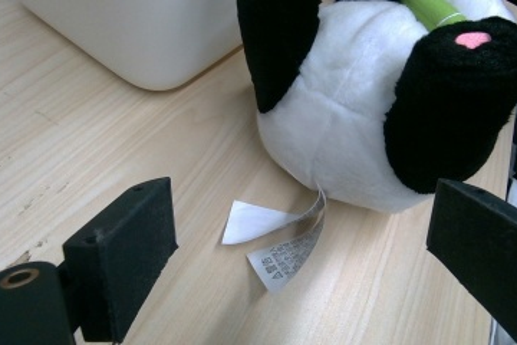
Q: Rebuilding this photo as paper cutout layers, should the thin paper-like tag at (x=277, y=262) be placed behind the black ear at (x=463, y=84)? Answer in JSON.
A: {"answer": "yes"}
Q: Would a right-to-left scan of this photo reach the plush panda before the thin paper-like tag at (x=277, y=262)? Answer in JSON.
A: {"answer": "yes"}
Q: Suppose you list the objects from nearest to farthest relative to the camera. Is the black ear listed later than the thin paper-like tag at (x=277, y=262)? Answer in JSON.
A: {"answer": "no"}
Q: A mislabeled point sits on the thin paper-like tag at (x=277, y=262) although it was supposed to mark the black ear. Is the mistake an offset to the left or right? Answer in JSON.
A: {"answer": "left"}
